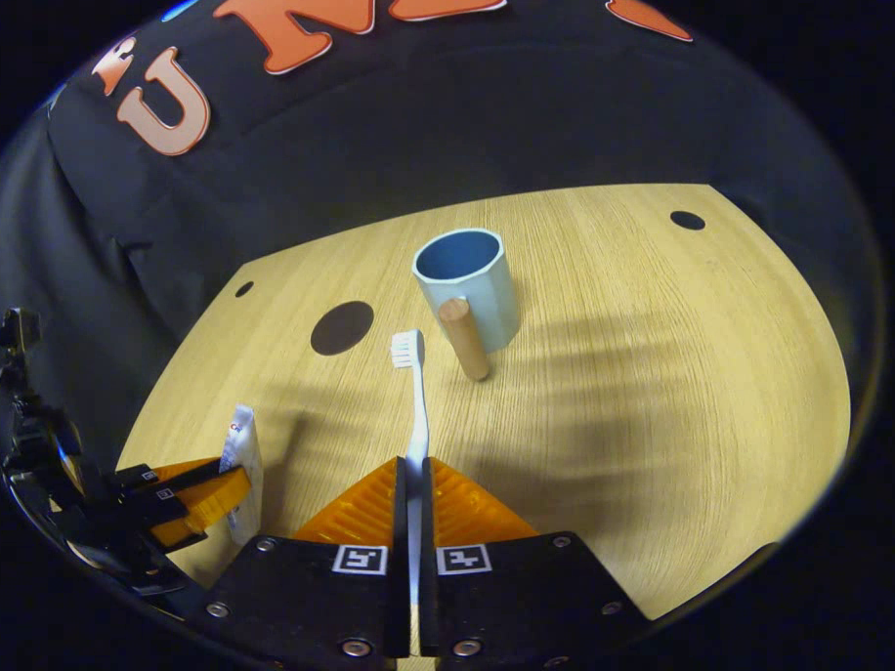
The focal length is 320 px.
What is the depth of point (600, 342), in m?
0.27
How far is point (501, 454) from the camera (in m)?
0.24
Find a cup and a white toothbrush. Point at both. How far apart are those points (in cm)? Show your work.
Cup: at (470, 262), depth ≈ 28.6 cm
White toothbrush: at (404, 342), depth ≈ 17.8 cm
Difference in the image plane ≈ 10.8 cm
Depth difference = 28.6 - 17.8 = 10.8 cm
Straight-line distance = √(difference in the image plane² + depth difference²) = √(10.8² + 10.8²) = 15.3 cm
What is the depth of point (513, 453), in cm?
23.6
